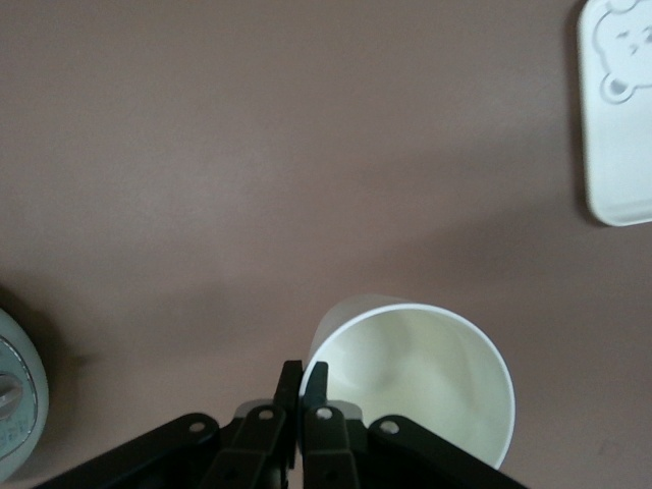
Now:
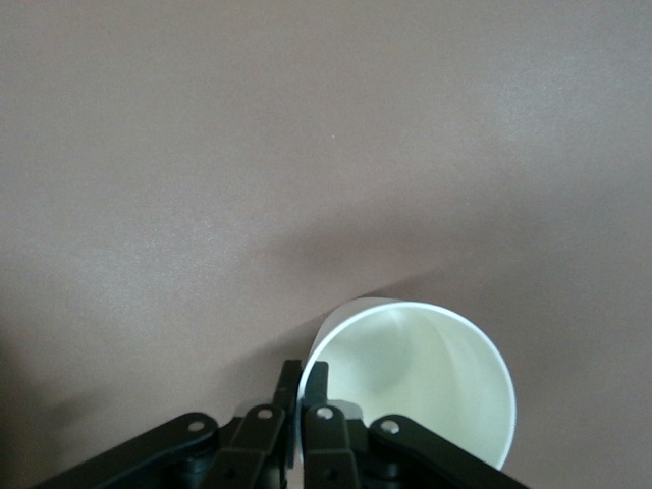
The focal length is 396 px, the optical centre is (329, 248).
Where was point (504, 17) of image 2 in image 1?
[323, 208]
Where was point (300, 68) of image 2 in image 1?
[209, 218]
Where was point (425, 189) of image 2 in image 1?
[265, 291]
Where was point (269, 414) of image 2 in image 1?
on the gripper
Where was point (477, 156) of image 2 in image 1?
[295, 279]
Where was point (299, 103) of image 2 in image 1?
[206, 236]
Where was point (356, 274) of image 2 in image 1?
[224, 325]
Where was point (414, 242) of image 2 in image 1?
[256, 315]
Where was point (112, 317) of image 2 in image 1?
[106, 322]
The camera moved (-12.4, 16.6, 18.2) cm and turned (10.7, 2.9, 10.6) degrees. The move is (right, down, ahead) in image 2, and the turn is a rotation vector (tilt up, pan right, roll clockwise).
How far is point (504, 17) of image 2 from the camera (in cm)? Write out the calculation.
Same point in image 1: (323, 208)
Lens distortion: small
With the camera's turn undone = (323, 208) rotated by (-10.7, -2.9, -10.6) degrees = (303, 285)
Shift in y = 285 − 17 = 268 px
Pixels from centre = 285 − 248 = 37 px
Depth = (focal length × move down − pixels from centre × move ahead) / shift = (396 × 16.6 − 37 × 18.2) / 268 = (6573.6 − 673.4) / 268 = 5900.2 / 268 = 22.0 cm
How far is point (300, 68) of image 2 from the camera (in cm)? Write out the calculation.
Same point in image 1: (209, 218)
Lens distortion: small
With the camera's turn undone = (209, 218) rotated by (-10.7, -2.9, -10.6) degrees = (189, 317)
Shift in y = 317 − 68 = 249 px
Pixels from centre = 317 − 248 = 69 px
Depth = (focal length × move down − pixels from centre × move ahead) / shift = (396 × 16.6 − 69 × 18.2) / 249 = (6573.6 − 1255.8) / 249 = 5317.8 / 249 = 21.4 cm
